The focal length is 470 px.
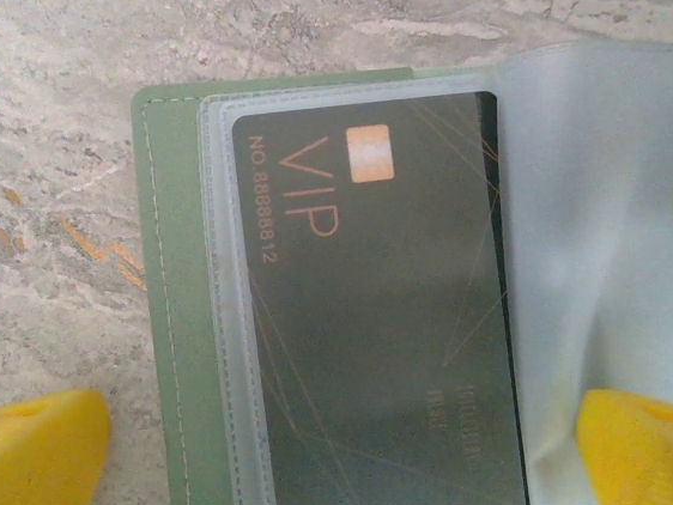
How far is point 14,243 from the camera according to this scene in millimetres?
101

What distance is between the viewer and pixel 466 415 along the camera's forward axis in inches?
3.71

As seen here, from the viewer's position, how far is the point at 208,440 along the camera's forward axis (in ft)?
0.324

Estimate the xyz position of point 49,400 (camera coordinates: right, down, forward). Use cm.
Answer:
(-5.2, 2.7, 8.4)

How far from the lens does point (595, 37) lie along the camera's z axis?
0.339 feet

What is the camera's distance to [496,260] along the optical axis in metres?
0.093

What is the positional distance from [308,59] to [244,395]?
7.3 centimetres

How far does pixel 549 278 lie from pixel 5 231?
114 millimetres

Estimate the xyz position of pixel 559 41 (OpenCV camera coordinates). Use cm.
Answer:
(5.0, -4.7, 10.3)

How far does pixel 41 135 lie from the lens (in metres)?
0.101

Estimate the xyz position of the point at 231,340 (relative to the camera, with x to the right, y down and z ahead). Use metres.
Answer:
(-0.021, 0.018, 0.095)

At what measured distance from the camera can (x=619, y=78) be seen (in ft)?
0.300

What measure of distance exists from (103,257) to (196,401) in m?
0.037

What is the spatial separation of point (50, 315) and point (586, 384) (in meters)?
0.111

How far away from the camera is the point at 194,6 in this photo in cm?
10.3

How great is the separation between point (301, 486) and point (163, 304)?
1.84 inches

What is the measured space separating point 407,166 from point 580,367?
0.052 meters

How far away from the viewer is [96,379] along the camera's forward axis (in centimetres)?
10.0
